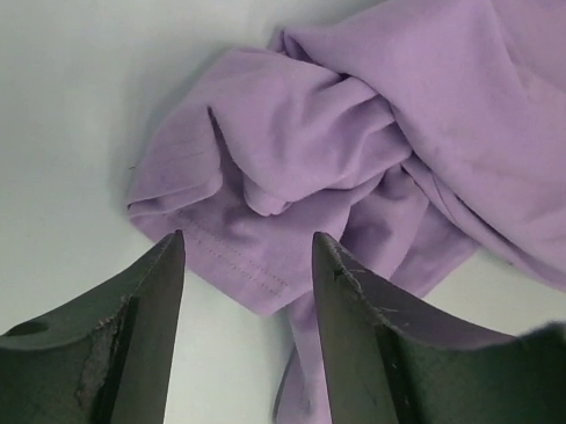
Depth comparison of the spot at (x=544, y=312) and the spot at (x=350, y=227): the farther is the spot at (x=544, y=312).
The straight-line distance between the spot at (x=544, y=312) and the spot at (x=328, y=92) is 24.8 cm.
The z-distance from the camera to the spot at (x=95, y=24) is 18.7 cm.
The difference in camera distance, the spot at (x=527, y=75) minus the spot at (x=237, y=300), is 8.6 cm.
The spot at (x=237, y=300) and the spot at (x=95, y=24) are 13.9 cm apart.
